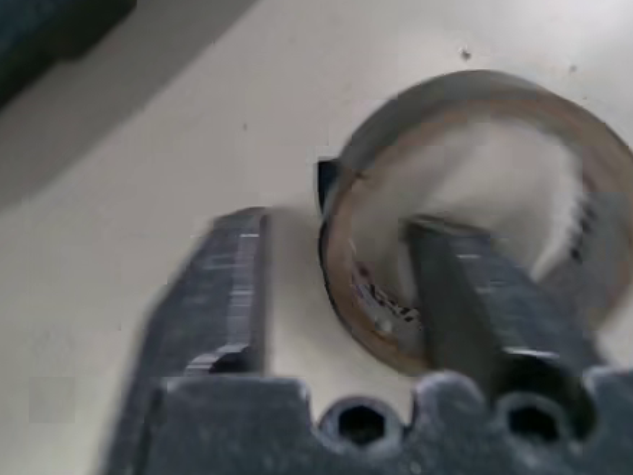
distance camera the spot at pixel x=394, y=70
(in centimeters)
11.1cm
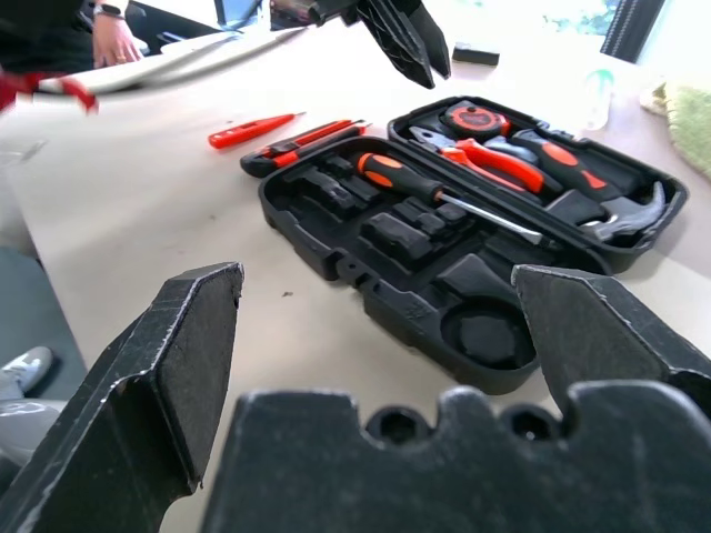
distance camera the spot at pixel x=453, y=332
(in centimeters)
25.9cm
